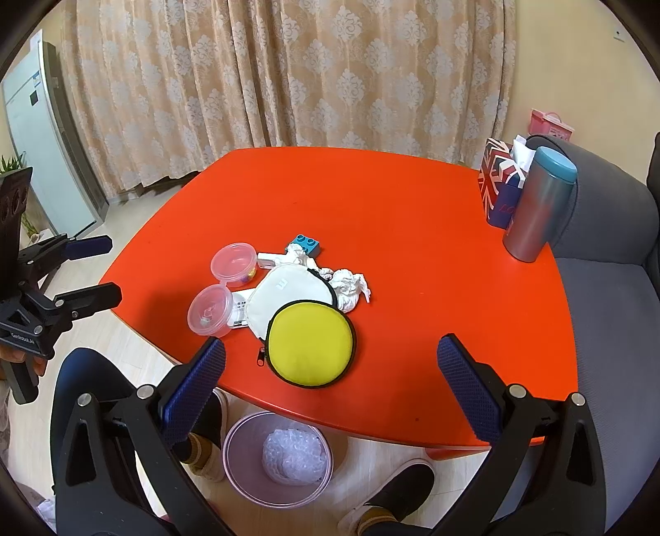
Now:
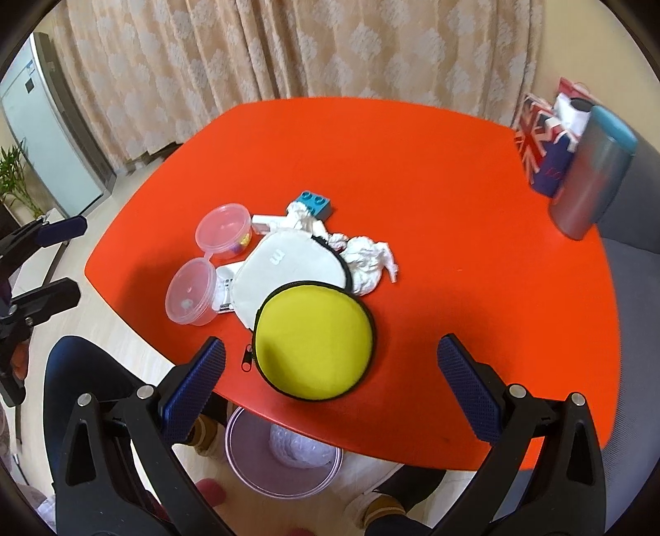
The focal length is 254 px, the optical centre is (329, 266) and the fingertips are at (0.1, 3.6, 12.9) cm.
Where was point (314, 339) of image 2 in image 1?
[311, 339]
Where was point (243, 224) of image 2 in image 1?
[250, 259]
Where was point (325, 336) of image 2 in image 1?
[319, 337]
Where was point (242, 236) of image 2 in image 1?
[250, 269]
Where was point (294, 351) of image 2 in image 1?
[297, 347]
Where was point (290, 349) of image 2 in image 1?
[294, 346]
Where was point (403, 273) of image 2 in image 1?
[375, 296]
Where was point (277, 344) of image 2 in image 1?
[283, 345]
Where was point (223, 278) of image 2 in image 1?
[235, 302]
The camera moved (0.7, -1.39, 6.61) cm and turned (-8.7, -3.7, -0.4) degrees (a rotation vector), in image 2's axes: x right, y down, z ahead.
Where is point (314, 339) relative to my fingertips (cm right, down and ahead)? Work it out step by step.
In image 1: (311, 339)
Lens distortion: small
With the camera's turn undone = (311, 339) rotated by (8.7, 3.7, 0.4) degrees = (327, 298)
Shift in y = 298 − 339 = -41 px
Pixels from centre = 298 − 266 = 32 px
Depth = (focal length × move down − pixels from centre × move ahead) ÷ shift = (254 × (-1.39) − 32 × 6.61) ÷ (-41) = (-353.06 − 211.52) ÷ (-41) = -564.58 ÷ (-41) = 13.8 cm
Right of the camera ≈ -0.9 cm
Down from the camera ≈ 4.1 cm
From the fingertips = (right, down, depth) − fingertips = (-0.9, 4.1, 13.8) − (0.1, 3.6, 12.9) = (-1.0, 0.5, 0.9) cm
Between the fingers? maybe
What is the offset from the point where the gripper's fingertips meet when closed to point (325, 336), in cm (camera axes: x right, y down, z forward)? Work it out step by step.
In image 1: (319, 337)
Lens distortion: small
With the camera's turn undone = (319, 337) rotated by (8.7, 3.7, 0.4) degrees = (335, 297)
Shift in y = 297 − 336 = -39 px
Pixels from centre = 297 − 266 = 31 px
Depth = (focal length × move down − pixels from centre × move ahead) ÷ shift = (254 × (-1.39) − 31 × 6.61) ÷ (-39) = (-353.06 − 204.91) ÷ (-39) = -557.97 ÷ (-39) = 14.3 cm
Right of the camera = (x − centre x) × depth ÷ focal length = (325 − 329) × 14.3 ÷ 254 = -0.2 cm
Down from the camera = (y − centre y) × depth ÷ focal length = (336 − 266) × 14.3 ÷ 254 = 3.9 cm
From the fingertips = (right, down, depth) − fingertips = (-0.2, 3.9, 14.3) − (0.1, 3.6, 12.9) = (-0.3, 0.3, 1.4) cm
Between the fingers? maybe
